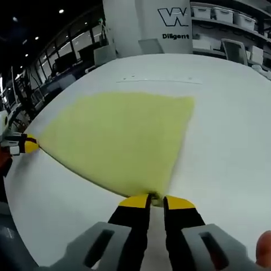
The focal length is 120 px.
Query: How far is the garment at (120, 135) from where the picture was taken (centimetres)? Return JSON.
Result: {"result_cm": 18.9}
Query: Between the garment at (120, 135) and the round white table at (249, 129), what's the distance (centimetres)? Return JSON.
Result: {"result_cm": 22.8}
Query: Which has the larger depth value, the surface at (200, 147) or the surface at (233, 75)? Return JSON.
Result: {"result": "surface at (233, 75)"}
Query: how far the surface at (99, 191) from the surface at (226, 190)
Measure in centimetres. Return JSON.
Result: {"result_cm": 15.7}
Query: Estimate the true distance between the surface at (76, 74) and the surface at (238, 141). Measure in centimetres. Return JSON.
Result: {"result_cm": 223.3}
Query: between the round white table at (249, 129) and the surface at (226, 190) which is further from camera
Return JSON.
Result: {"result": "round white table at (249, 129)"}
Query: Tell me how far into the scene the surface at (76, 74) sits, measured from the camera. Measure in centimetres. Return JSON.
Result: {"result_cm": 168.7}
